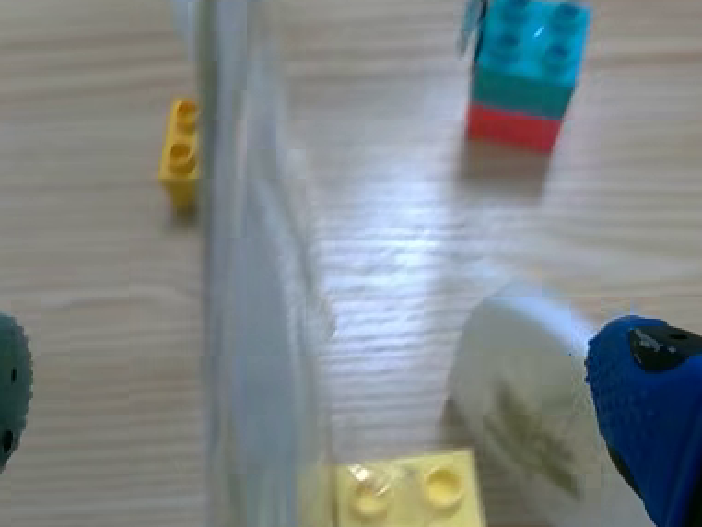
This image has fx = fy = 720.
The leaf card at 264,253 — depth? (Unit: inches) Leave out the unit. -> 9.9
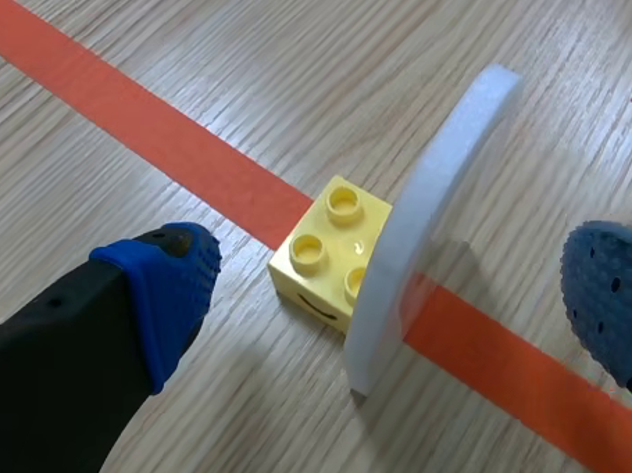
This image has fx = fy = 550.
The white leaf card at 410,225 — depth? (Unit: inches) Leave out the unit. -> 3.1
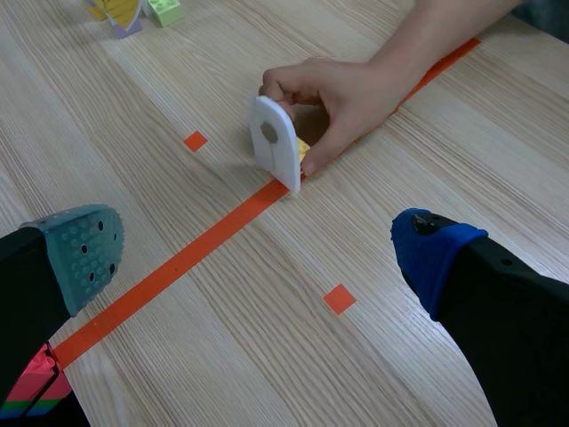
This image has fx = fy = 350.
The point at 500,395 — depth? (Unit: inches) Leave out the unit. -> 3.0
